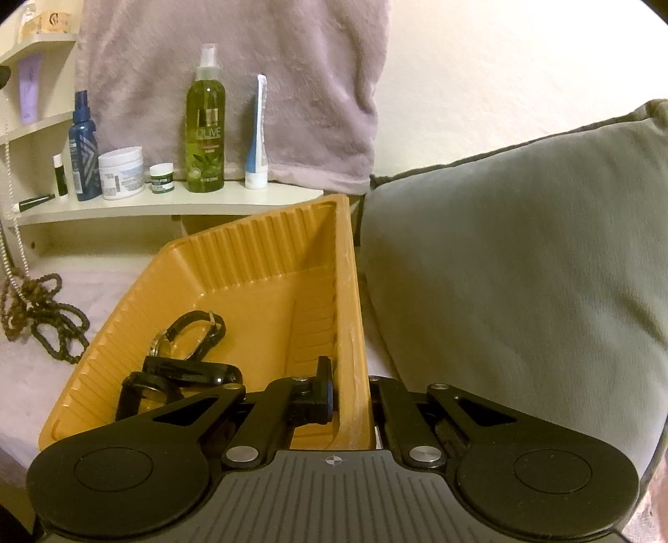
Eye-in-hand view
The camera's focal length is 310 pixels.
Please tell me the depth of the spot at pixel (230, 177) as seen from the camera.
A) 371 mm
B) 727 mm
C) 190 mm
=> A)
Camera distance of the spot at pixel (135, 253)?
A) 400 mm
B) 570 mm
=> A)
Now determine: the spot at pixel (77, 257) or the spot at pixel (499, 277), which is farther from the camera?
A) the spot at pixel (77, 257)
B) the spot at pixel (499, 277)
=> A)
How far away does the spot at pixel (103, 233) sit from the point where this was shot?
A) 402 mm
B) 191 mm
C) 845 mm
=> A)
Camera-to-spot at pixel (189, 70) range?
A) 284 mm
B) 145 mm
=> A)
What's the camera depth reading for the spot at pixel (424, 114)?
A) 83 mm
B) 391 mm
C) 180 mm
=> B)
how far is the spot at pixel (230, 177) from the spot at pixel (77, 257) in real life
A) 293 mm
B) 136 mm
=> A)
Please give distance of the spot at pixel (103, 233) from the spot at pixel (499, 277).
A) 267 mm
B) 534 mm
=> B)
